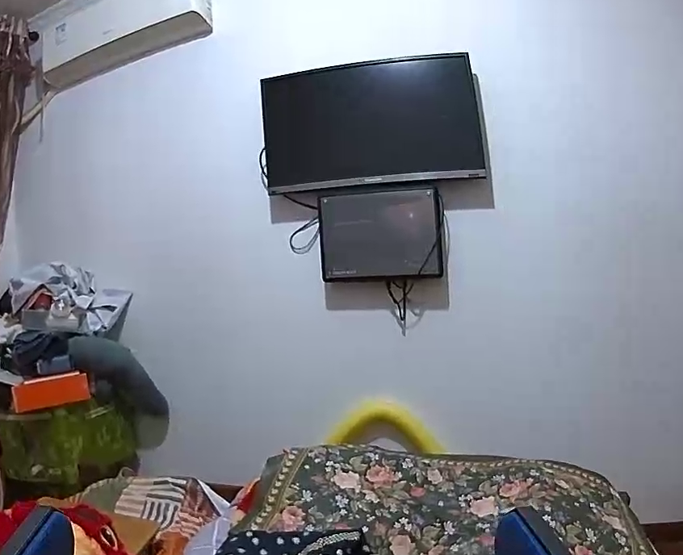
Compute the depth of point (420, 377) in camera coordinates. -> 164 centimeters
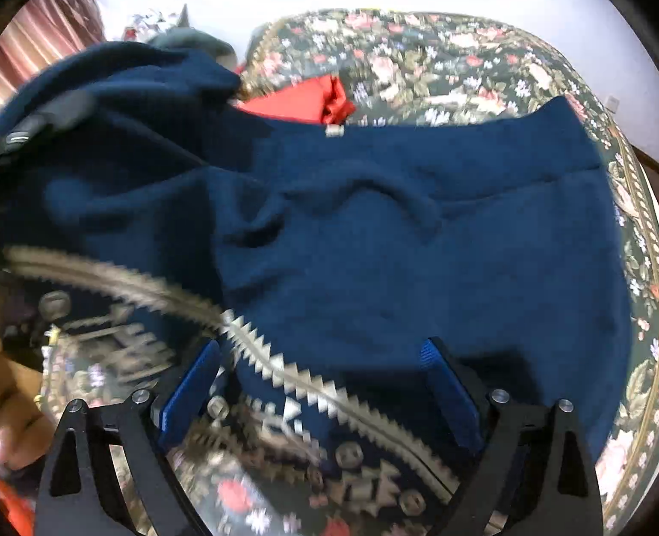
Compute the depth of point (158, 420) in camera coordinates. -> 6 centimeters
